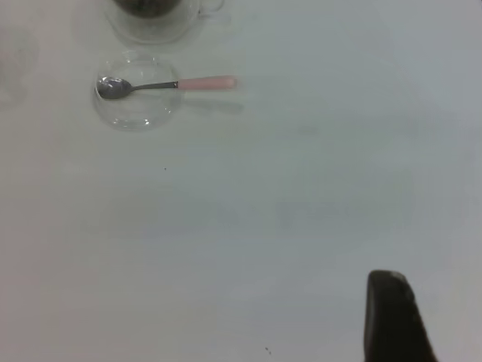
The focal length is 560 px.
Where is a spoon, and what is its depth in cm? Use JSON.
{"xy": [111, 87], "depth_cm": 55.8}
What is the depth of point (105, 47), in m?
0.583
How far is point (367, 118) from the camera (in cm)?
54.5
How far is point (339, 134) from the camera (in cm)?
53.6
